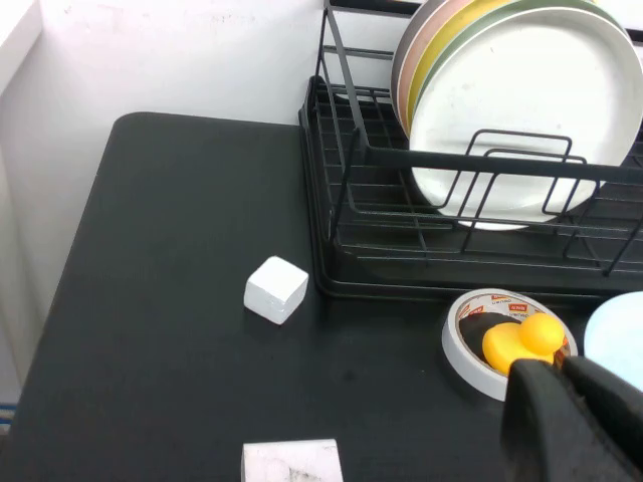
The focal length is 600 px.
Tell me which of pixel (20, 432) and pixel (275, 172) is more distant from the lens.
Pixel (275, 172)

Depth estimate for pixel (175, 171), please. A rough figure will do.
60 cm

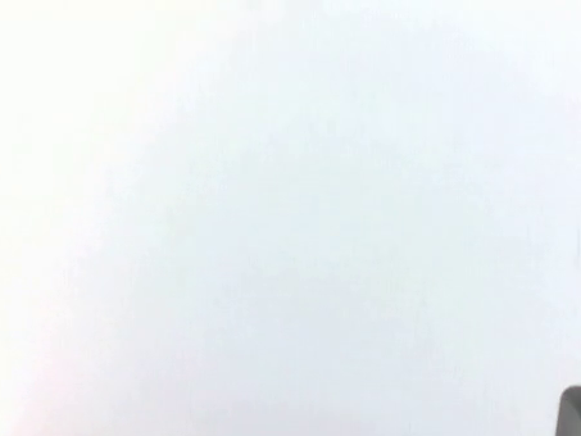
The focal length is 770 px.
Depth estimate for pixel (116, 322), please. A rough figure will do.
57 cm

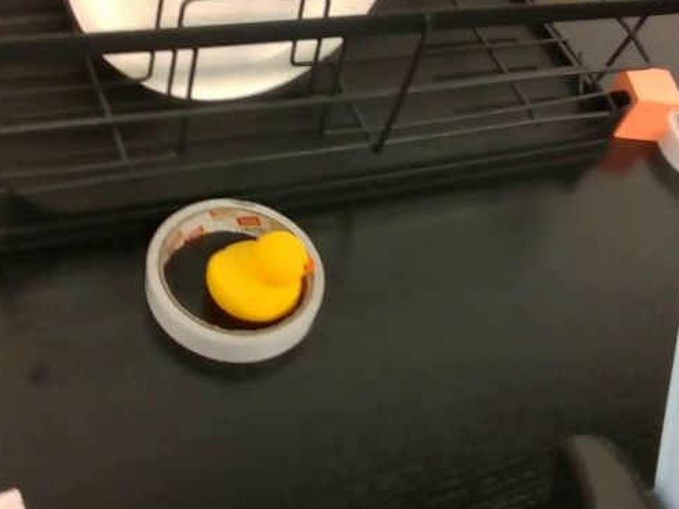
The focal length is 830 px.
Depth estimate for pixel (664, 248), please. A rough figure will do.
58 cm

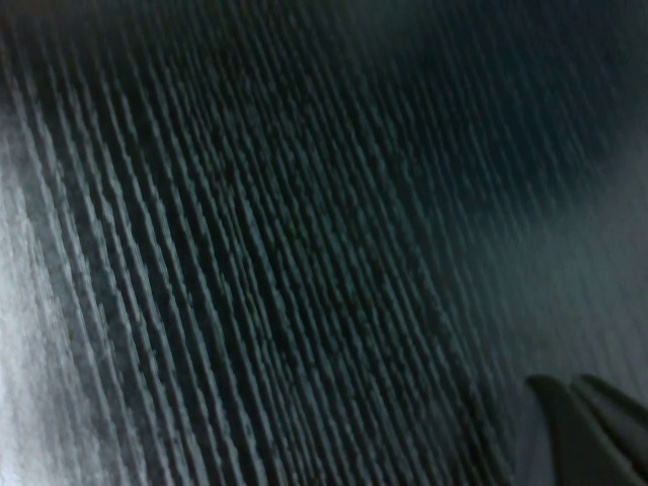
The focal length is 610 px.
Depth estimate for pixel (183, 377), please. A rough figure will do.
14 cm

